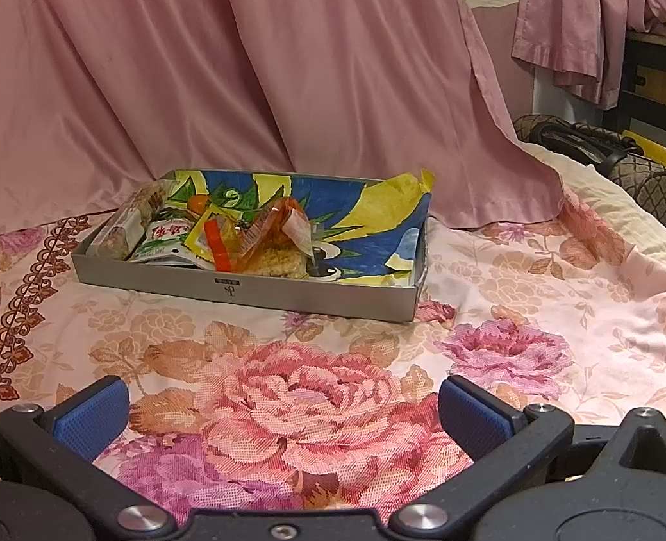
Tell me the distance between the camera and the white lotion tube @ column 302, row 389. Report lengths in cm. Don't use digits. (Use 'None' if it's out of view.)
None

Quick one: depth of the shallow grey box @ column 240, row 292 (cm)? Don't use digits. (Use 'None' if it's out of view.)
Forty-two centimetres.

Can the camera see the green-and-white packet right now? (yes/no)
Yes.

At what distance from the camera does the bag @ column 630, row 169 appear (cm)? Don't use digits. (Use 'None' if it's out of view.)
Fifty-nine centimetres.

